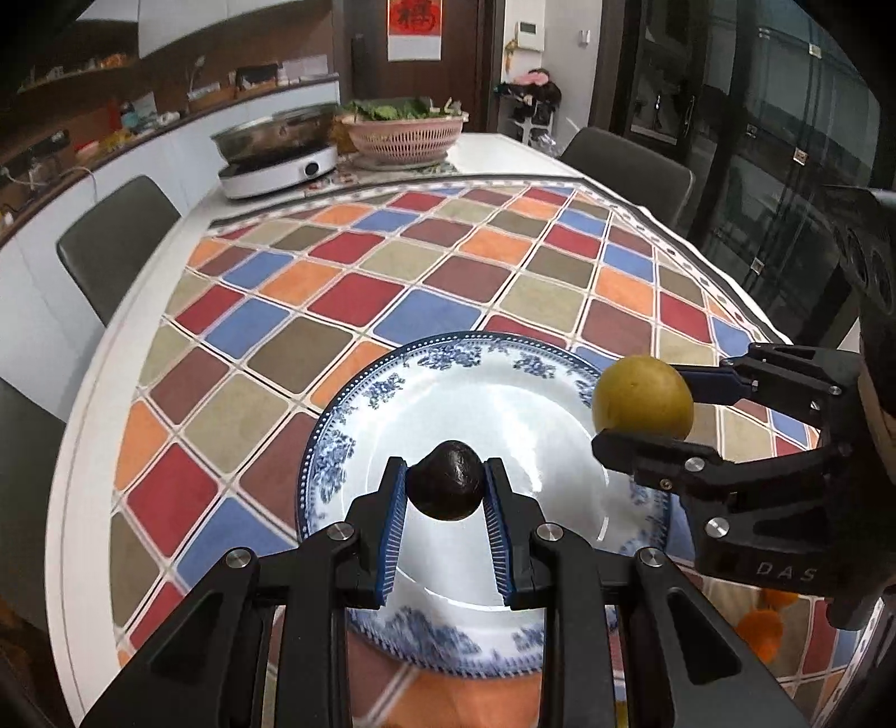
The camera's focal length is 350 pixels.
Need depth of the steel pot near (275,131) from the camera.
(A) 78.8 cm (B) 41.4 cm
(B)
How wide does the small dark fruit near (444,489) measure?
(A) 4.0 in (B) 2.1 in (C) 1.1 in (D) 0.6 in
(C)
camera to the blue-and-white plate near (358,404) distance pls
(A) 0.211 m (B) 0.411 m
(A)
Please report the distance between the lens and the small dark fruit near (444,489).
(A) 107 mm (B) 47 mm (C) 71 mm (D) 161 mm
(A)
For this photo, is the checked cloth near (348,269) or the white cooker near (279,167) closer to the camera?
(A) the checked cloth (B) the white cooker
(A)
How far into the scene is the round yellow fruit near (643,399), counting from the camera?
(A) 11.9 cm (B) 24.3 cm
(A)
